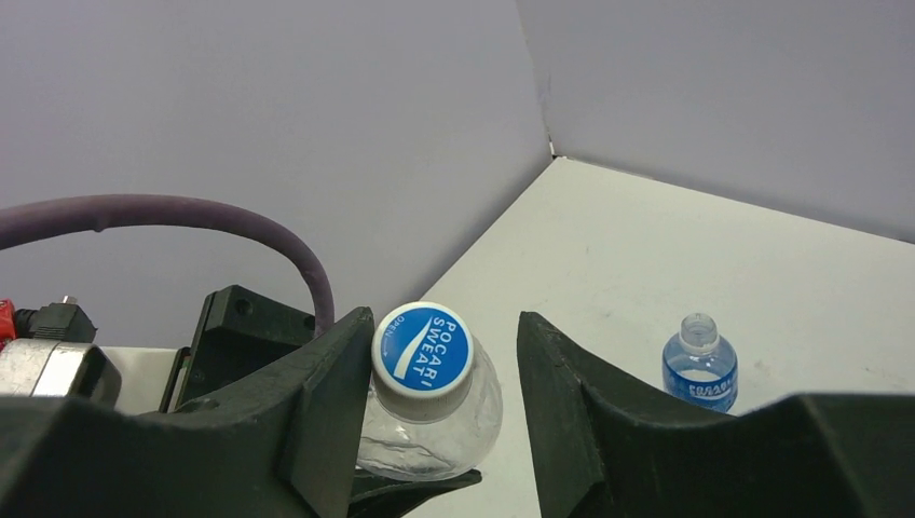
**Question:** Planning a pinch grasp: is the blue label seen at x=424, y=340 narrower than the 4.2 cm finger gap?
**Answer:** Yep

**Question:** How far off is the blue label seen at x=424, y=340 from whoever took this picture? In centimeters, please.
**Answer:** The depth is 13.2 cm.

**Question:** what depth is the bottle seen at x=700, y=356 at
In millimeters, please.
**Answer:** About 401 mm.

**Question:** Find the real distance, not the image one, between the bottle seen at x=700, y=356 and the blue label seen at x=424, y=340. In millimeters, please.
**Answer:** Estimated: 354 mm.

